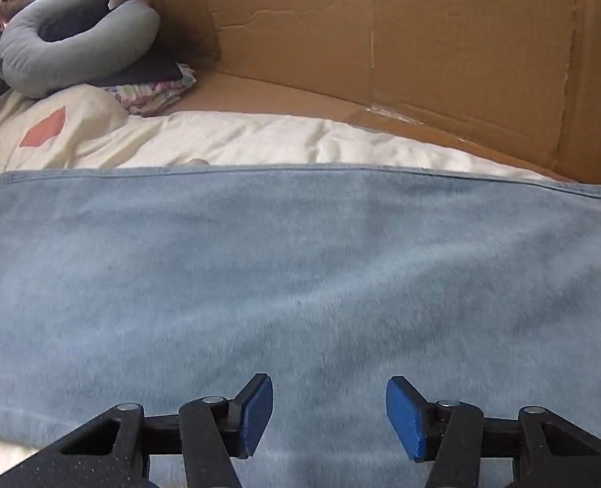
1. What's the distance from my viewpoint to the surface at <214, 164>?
34.6 centimeters
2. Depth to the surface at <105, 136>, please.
44.9 centimeters
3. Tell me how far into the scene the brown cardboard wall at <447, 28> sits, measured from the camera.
30.5 centimeters
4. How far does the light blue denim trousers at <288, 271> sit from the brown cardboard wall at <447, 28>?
26.6 centimeters
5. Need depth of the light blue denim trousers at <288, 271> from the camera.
24.2 centimeters
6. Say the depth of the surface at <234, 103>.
51.3 centimeters
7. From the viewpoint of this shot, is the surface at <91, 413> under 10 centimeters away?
No
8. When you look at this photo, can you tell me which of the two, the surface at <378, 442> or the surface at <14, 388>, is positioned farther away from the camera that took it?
The surface at <14, 388>
